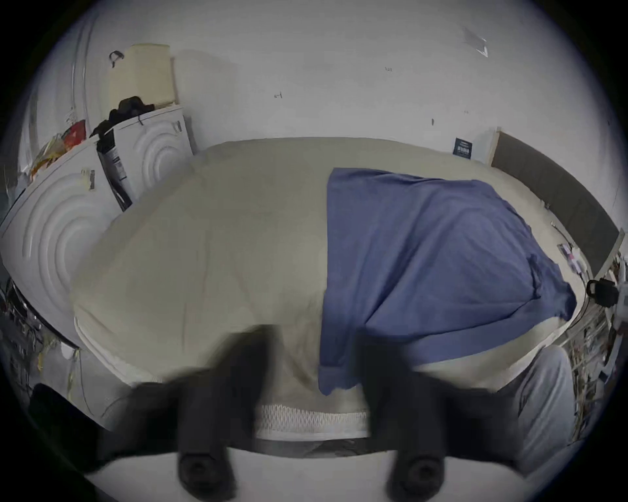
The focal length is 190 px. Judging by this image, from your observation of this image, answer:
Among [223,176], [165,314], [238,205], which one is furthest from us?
[223,176]

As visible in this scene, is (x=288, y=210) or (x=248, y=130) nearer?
(x=288, y=210)

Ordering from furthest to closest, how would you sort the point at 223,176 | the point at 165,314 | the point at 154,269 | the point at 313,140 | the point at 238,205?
the point at 313,140, the point at 223,176, the point at 238,205, the point at 154,269, the point at 165,314

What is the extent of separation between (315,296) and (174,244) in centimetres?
27.3

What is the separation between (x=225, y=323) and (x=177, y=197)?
440 millimetres

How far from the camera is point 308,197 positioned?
0.36m

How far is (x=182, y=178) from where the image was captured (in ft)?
1.76

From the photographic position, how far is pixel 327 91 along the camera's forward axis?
794 mm

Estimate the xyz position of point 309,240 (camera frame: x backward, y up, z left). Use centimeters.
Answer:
(-27.4, 1.7, 0.8)

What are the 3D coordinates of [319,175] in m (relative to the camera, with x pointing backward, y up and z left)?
(-0.451, 0.196, -0.012)

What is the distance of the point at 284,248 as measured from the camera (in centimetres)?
26.2

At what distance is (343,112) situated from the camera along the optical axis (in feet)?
2.90

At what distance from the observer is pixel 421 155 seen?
0.71m

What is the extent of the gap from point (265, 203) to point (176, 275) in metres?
0.21

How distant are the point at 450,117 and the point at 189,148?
5.612ft

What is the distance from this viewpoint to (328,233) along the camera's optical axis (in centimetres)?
27.6

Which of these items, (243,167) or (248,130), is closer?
(243,167)

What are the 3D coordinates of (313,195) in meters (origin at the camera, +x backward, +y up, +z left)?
(-0.372, 0.116, 0.002)

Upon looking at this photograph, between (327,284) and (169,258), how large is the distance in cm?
26.5

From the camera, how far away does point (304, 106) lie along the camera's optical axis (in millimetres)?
863

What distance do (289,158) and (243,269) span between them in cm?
48.1

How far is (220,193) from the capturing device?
40.0 centimetres

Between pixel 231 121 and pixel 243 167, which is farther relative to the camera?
pixel 231 121
